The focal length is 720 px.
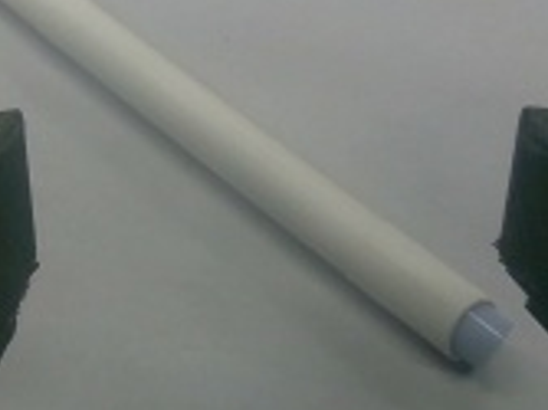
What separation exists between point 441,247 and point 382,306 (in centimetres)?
1.8

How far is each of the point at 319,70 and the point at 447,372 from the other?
71 millimetres

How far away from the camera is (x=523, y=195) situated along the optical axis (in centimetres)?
9.8

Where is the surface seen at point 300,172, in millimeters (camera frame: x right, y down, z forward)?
(5, -6, 138)

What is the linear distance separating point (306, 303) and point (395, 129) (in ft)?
0.149

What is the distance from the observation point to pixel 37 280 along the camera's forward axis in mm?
133

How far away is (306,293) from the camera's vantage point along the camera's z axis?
13.7 centimetres

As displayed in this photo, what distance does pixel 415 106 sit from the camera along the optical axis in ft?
0.525

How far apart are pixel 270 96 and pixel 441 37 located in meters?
0.045

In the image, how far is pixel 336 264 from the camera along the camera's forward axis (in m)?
0.135

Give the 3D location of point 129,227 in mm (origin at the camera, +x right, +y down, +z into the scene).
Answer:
(-29, 4, 140)

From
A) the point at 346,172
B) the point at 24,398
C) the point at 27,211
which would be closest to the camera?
the point at 27,211

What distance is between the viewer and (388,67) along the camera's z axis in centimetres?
16.5

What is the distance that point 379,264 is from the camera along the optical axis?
13.1 centimetres

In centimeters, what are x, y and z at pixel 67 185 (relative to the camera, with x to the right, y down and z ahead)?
(-4.2, -0.4, 14.3)

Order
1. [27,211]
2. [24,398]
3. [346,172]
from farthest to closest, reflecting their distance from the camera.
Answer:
[346,172]
[24,398]
[27,211]

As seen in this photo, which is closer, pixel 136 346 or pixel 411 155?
pixel 136 346

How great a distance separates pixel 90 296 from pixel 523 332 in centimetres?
8.0

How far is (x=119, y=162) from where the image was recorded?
147 millimetres

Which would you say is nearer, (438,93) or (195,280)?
(195,280)

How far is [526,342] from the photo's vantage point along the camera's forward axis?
136 mm

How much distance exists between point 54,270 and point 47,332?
12mm

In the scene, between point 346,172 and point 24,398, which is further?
point 346,172
